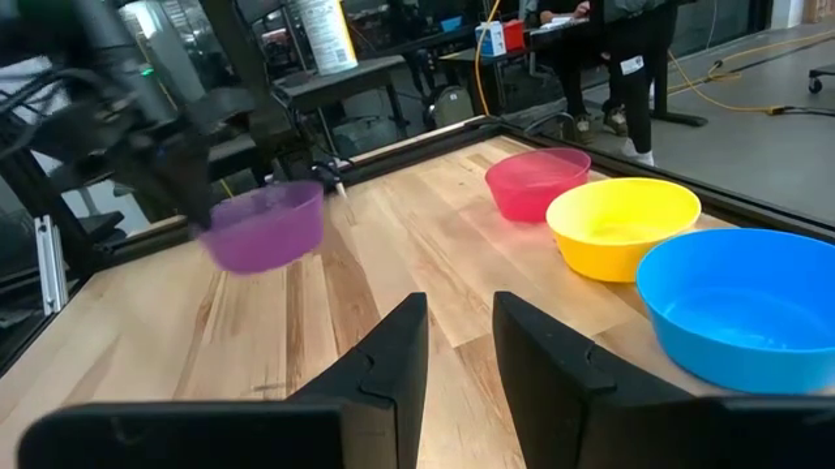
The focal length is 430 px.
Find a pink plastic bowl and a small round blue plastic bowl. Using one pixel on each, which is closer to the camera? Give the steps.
Pink plastic bowl: pixel (540, 170), depth ~ 55.2 cm
Small round blue plastic bowl: pixel (735, 284), depth ~ 30.4 cm
Compare the depths: 30.4 < 55.2
Closer: small round blue plastic bowl
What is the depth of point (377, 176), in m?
0.757
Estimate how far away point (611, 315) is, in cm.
31.8
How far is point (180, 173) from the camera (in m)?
0.370
